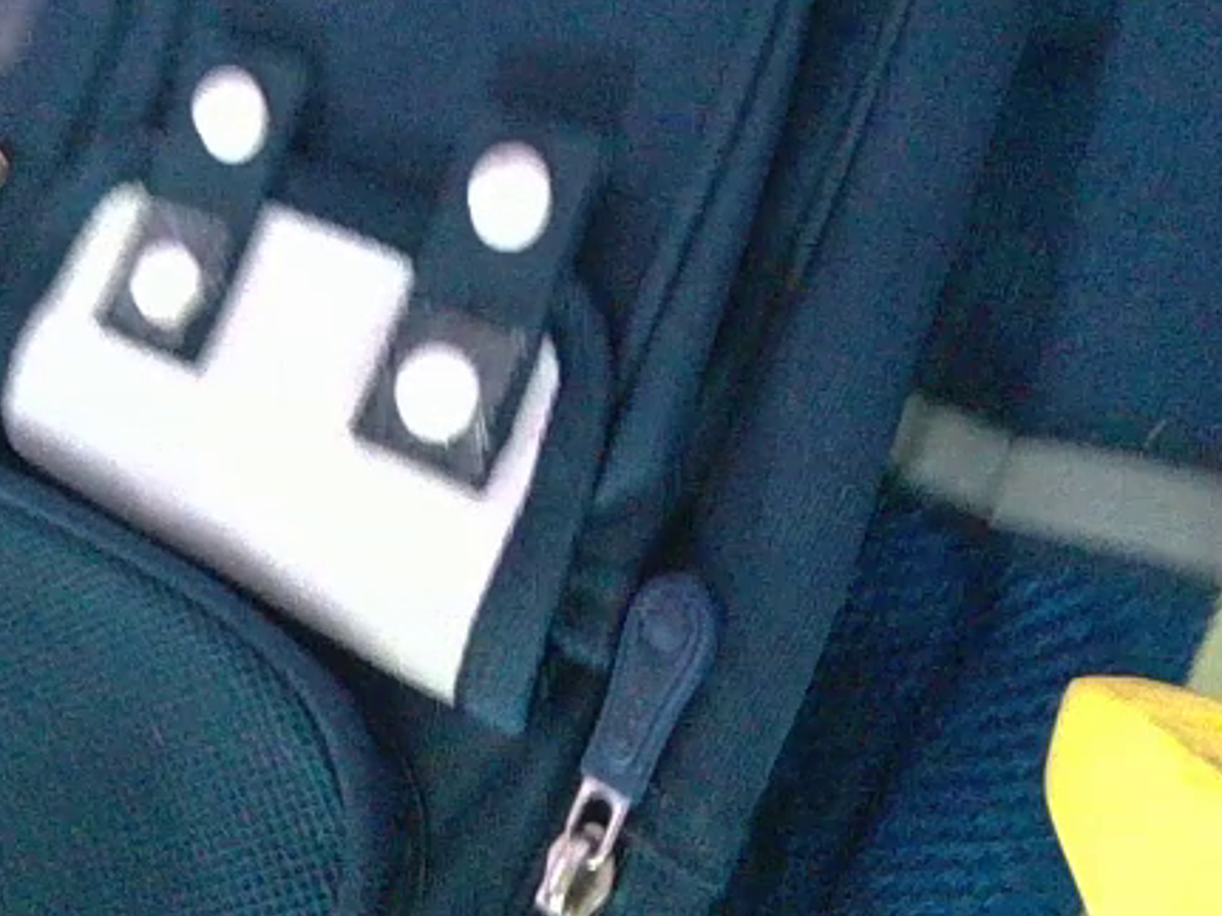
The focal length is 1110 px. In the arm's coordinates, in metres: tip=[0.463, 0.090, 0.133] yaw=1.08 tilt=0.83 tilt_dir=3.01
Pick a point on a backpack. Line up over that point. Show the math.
Backpack: at (489, 316)
Where the gripper would land: (665, 725)
Gap right in the picture: about -0.023 m
Gap up in the picture: about 0.062 m
Picture right, in the arm's axes = (cos(yaw), sin(yaw)) = (cos(1.08), sin(1.08)) = (0.471, 0.882)
Picture up, in the arm's axes = (-sin(yaw), cos(yaw)) = (-0.882, 0.471)
Move = gap right * picture right + gap up * picture up = -0.023 * (0.471, 0.882) + 0.062 * (-0.882, 0.471) = (-0.066, 0.009) m
New position = tip + move = (0.463, 0.090) + (-0.066, 0.009) = (0.397, 0.099) m
Distance to move = sqrt((-0.066)^2 + 0.009^2) = 0.067 m
Lined up to begin with (within 0.02 m)? 0.067 >= 0.02, so no
